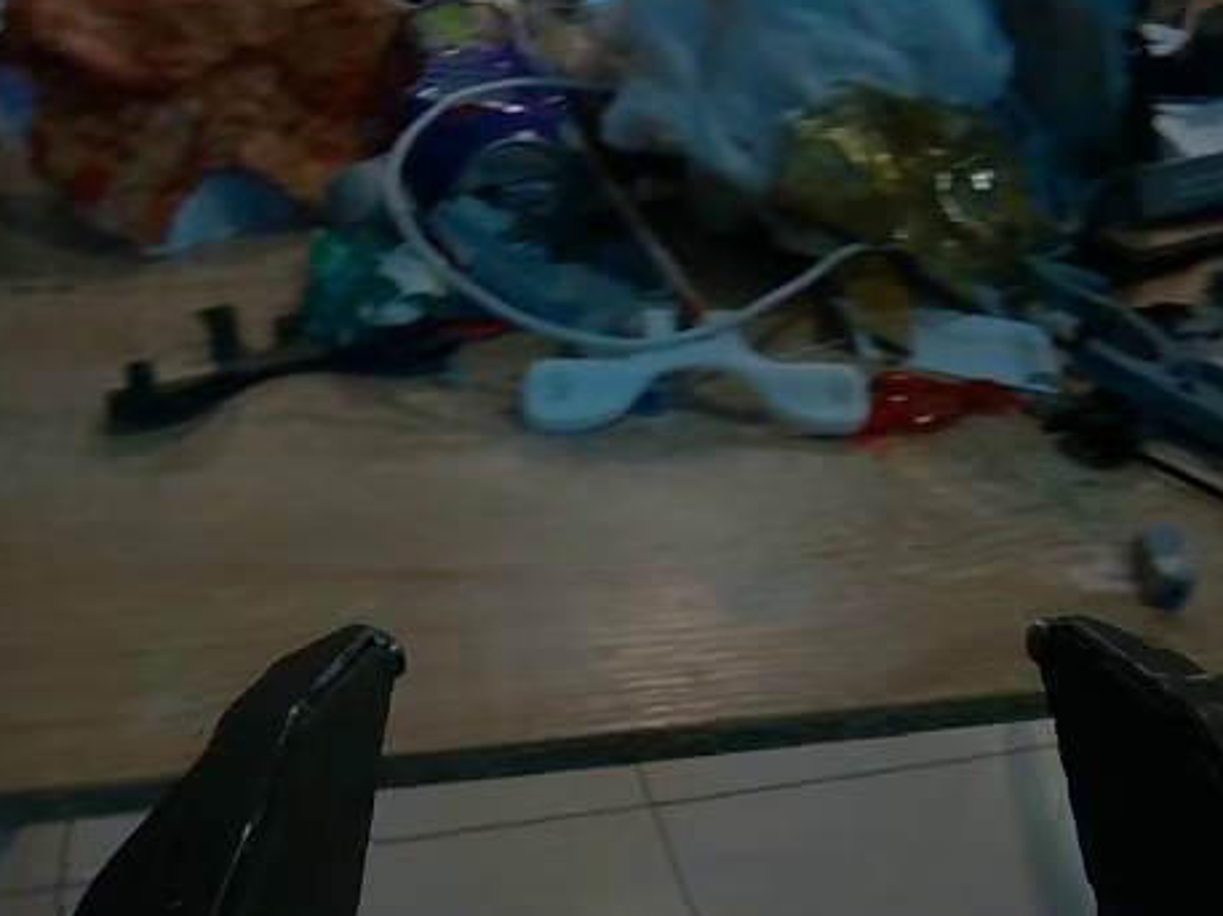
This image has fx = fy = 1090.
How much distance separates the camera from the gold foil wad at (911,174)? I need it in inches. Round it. 16in
